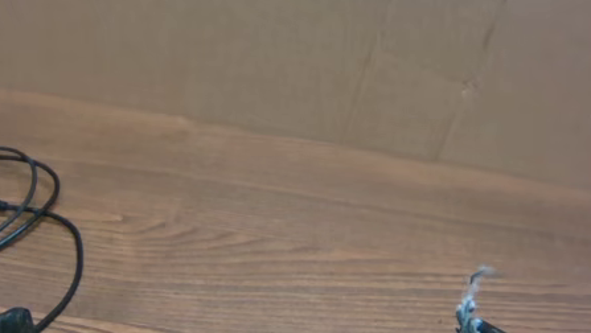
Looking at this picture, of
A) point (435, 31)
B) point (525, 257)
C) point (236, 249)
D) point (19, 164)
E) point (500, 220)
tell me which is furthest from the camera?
point (435, 31)

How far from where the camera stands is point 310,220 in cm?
45.0

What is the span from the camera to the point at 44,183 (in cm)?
39.5

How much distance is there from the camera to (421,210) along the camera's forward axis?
1.718 feet

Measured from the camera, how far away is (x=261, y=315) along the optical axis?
1.047 ft

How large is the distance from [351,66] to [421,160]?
0.180 meters

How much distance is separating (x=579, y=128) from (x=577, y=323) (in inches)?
14.22

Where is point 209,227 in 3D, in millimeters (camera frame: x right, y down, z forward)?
(-81, 58, 398)

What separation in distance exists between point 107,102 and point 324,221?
360 millimetres

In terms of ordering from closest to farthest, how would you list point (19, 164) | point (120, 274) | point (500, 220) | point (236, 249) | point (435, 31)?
point (120, 274)
point (236, 249)
point (19, 164)
point (500, 220)
point (435, 31)

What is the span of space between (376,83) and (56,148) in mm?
418

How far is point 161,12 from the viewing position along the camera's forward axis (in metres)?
0.547

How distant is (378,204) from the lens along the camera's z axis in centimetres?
51.4

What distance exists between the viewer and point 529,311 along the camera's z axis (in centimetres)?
40.4

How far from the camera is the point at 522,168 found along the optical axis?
2.255 ft

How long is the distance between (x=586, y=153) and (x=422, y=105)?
0.882ft

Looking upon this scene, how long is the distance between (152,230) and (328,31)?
0.354 meters

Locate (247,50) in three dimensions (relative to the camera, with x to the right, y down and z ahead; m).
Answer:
(-0.065, -0.155, 0.578)

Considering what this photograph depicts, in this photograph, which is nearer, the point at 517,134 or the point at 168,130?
the point at 168,130

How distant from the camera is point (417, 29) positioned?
585 millimetres

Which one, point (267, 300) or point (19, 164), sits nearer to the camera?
point (267, 300)

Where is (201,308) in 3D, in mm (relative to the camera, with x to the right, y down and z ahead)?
(-70, 105, 309)

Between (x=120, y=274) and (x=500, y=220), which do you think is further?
(x=500, y=220)
